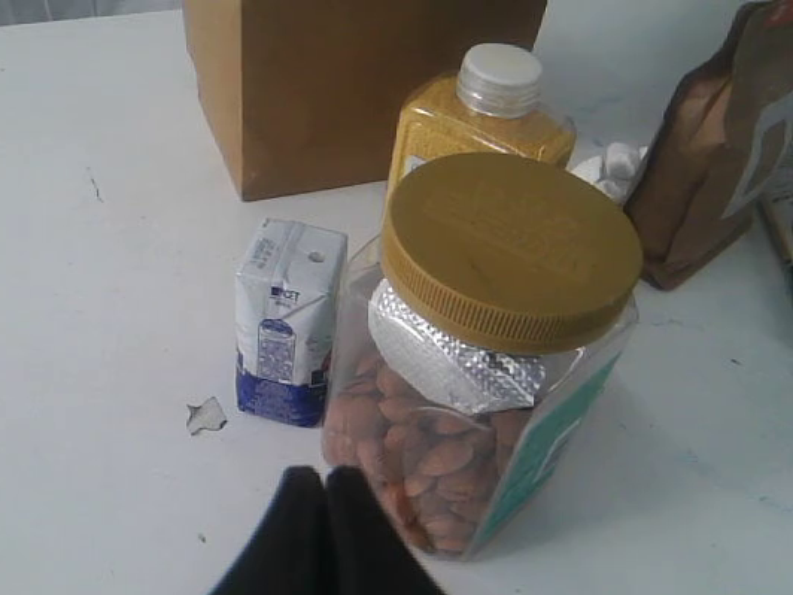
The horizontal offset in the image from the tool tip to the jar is 5.8 cm right.
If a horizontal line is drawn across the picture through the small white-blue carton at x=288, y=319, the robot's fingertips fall below it.
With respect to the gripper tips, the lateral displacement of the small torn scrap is 6.0 cm left.
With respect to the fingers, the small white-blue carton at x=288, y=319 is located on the left.
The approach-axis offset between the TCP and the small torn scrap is 24.3 cm.
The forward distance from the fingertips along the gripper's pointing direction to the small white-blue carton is 20.7 cm.
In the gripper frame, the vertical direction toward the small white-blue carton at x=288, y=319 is down.
